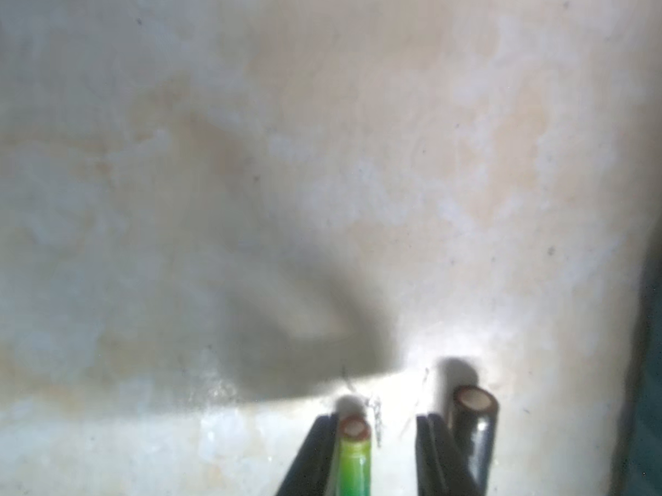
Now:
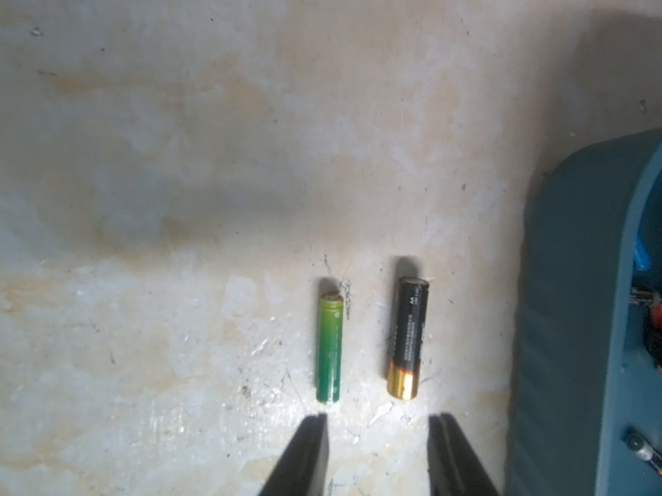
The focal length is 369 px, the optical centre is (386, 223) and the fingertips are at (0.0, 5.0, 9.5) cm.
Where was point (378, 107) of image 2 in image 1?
[419, 142]
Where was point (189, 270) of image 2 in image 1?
[145, 404]
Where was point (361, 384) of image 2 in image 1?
out of view
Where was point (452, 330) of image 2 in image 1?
[527, 447]
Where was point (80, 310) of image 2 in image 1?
out of view
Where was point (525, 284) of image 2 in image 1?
[638, 384]
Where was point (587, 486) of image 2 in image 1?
out of view
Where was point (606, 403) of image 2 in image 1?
out of view
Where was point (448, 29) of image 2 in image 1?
[533, 2]
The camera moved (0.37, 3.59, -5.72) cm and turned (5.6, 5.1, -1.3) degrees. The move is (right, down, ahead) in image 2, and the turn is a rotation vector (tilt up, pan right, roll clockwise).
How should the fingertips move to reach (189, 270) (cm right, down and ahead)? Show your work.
Match in image 1: (145, 404)
Lens distortion: small
Corrected for the turn = (145, 404) rotated by (-5.6, -5.1, 1.3) degrees = (74, 459)
Parallax in y = 459 − 270 = 189 px
Pixels from centre = 459 − 223 = 236 px
Depth = (focal length × move down − pixels from centre × move ahead) ÷ parallax = (369 × 3.59 − 236 × (-5.72)) ÷ 189 = (1324.71 − (-1349.92)) ÷ 189 = 2674.63 ÷ 189 = 14.2 cm
Right of the camera = (x − centre x) × depth ÷ focal length = (189 − 386) × 14.2 ÷ 369 = -7.6 cm
Down from the camera = (y − centre y) × depth ÷ focal length = (270 − 223) × 14.2 ÷ 369 = 1.8 cm
From the fingertips = (right, down, depth) − fingertips = (-7.6, 1.8, 14.2) − (0.0, 5.0, 9.5) = (-7.6, -3.2, 4.7) cm
Between the fingers? no
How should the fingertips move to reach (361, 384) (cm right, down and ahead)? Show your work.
Match in image 1: out of view, so can't triangulate
Depth ≈ 16.8 cm
Right of the camera ≈ -1.1 cm
Down from the camera ≈ 6.8 cm
From the fingertips = (right, down, depth) − fingertips = (-1.1, 6.8, 16.8) − (0.0, 5.0, 9.5) = (-1.1, 1.8, 7.3) cm
Between the fingers? no
